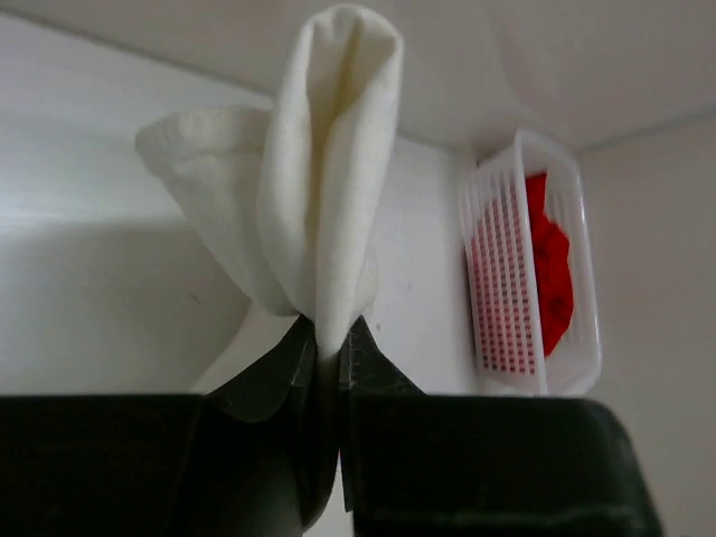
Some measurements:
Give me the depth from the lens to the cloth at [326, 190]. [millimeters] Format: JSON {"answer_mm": 127}
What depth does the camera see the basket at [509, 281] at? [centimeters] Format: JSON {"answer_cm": 53.7}
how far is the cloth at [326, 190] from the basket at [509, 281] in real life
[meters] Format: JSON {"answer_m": 0.459}
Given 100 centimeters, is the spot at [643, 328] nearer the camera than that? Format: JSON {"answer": true}
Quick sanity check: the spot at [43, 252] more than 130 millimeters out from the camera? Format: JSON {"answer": true}
